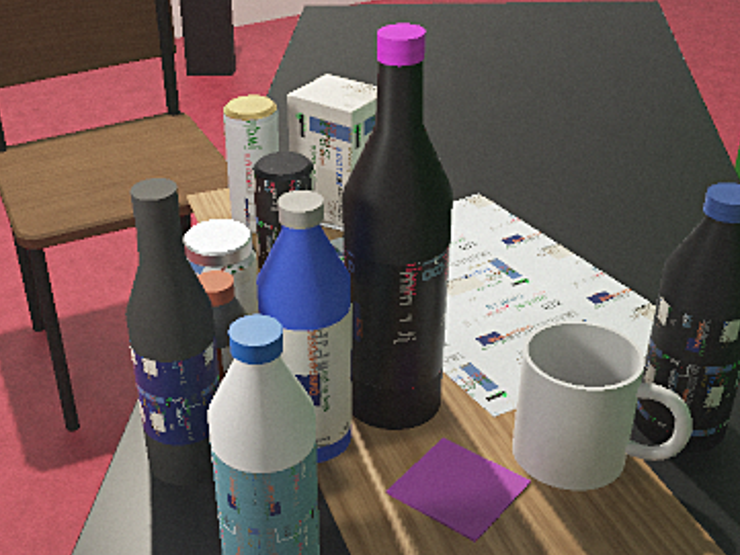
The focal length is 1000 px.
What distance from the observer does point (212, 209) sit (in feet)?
3.530

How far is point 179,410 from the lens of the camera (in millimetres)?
686

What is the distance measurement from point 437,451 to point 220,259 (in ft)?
0.740

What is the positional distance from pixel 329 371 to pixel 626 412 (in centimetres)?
20.0

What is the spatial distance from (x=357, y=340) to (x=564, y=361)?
0.497 ft

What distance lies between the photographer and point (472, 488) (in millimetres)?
729

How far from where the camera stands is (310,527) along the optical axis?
2.033 feet

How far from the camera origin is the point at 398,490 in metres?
0.724

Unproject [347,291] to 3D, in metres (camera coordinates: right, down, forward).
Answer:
(-0.016, 0.010, 0.690)

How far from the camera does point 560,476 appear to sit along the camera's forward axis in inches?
28.69

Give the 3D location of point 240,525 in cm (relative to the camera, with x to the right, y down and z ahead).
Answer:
(-7.8, 15.0, 60.0)

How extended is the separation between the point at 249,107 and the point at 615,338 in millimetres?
424

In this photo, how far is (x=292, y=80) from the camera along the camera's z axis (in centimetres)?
138.1

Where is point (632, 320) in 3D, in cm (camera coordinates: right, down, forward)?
(22.1, 3.7, 90.8)

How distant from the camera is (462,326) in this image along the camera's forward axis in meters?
0.898

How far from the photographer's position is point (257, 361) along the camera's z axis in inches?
21.65
